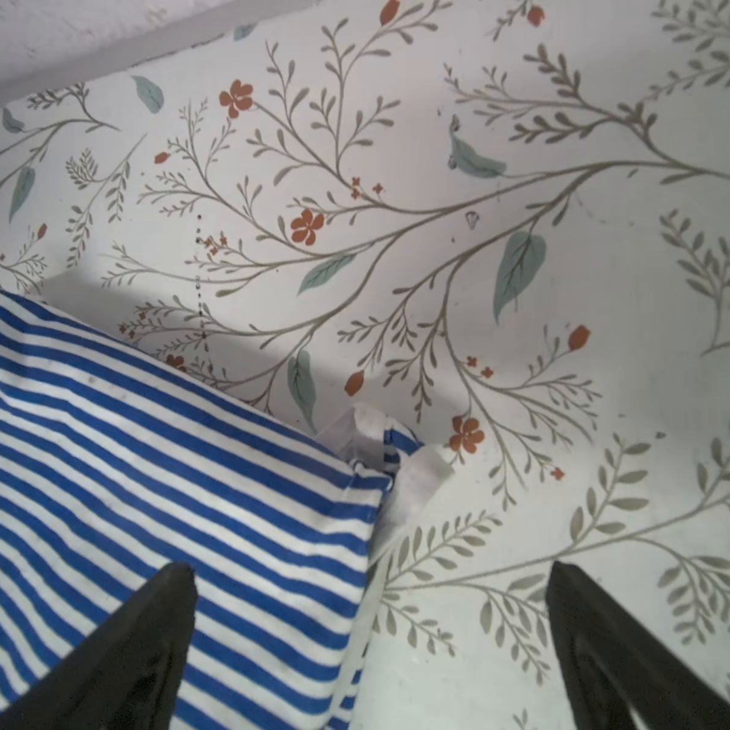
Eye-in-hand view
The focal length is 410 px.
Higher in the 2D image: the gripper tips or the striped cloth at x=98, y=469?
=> The striped cloth at x=98, y=469 is higher in the 2D image.
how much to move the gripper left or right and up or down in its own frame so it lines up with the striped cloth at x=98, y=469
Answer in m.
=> Move the gripper 0.112 m to the left and 0.025 m down.
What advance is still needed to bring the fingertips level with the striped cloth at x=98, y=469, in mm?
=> That'd be 67 mm.
